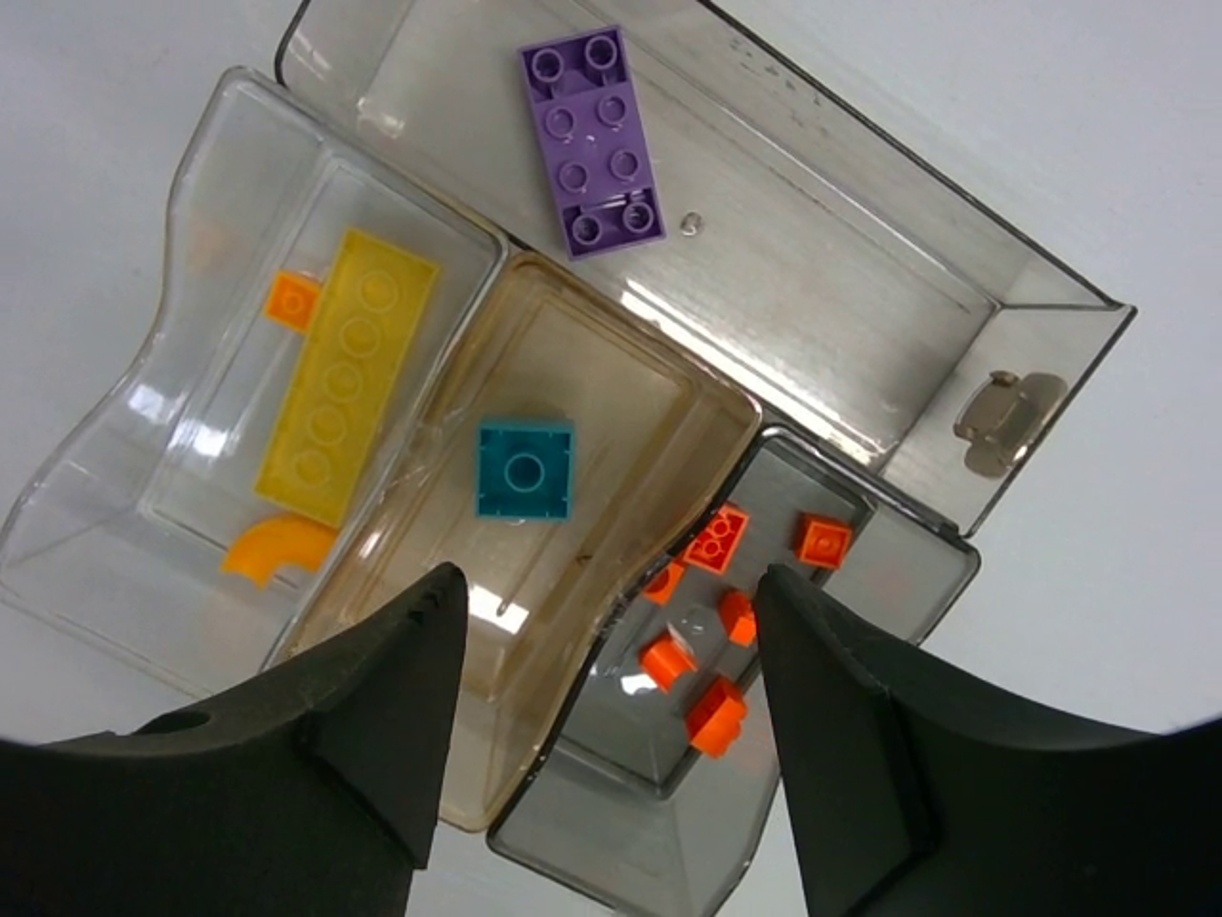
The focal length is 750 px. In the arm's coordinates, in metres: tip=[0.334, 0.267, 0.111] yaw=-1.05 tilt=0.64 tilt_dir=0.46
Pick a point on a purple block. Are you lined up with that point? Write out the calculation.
Purple block: pixel (579, 81)
Spot straight below the gripper: (595, 459)
Gap right in the image ≈ -0.004 m
Gap up in the image ≈ 0.121 m
Image right, in the arm's axes = (cos(yaw), sin(yaw)) = (cos(-1.05), sin(-1.05)) = (0.498, -0.867)
Image up, in the arm's axes = (-sin(yaw), cos(yaw)) = (0.867, 0.498)
Move = gap right × image right + gap up × image up = -0.004 × (0.498, -0.867) + 0.121 × (0.867, 0.498) = (0.103, 0.064) m
Target = tip + move = (0.334, 0.267) + (0.103, 0.064) = (0.437, 0.331) m
Distance to move = √(0.103² + 0.064²) = 0.121 m
Lined up (within 0.02 m)? 0.121 ≥ 0.02, so no
